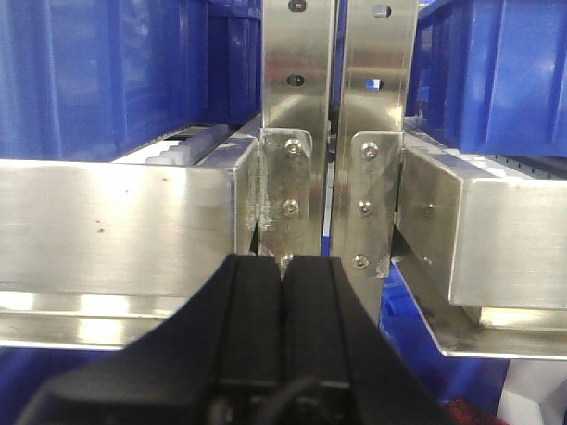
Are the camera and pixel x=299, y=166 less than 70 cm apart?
Yes.
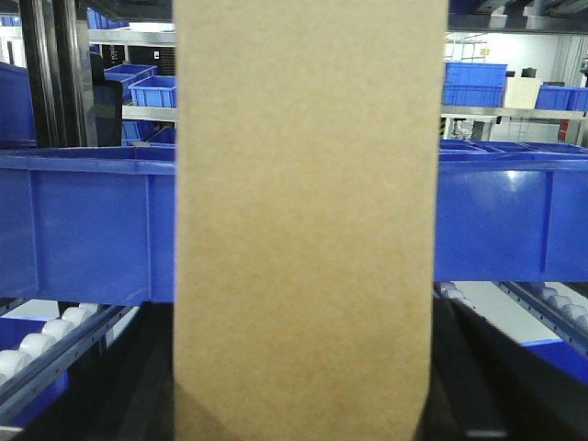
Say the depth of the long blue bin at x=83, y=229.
52.5 cm.
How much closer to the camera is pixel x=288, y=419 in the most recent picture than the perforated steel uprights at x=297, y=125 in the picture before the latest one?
25.3 cm.
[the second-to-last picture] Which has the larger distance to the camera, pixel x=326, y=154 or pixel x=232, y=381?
Pixel x=326, y=154.
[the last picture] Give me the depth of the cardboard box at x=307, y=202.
8.2 cm.
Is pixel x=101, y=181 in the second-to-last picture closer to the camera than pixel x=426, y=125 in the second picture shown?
No.
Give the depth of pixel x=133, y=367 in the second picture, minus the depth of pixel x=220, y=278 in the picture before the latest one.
-2.2 cm.
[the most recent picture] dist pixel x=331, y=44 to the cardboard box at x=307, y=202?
2.8 cm.
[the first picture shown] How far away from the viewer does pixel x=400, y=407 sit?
6.7 cm.
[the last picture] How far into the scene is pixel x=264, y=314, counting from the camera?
8.4 cm.
